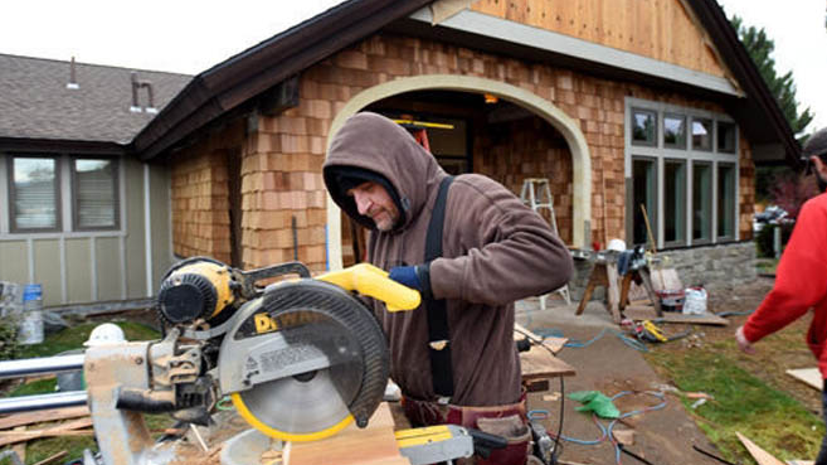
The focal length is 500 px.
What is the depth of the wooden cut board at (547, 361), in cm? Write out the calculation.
Endpoints: (520, 368), (574, 368)
True size ≈ 29.7 cm
Size in pixels = 574 − 520 = 54 px
Depth = focal length × true size / size in pixels = 500 × 29.7 / 54 = 275.0 cm
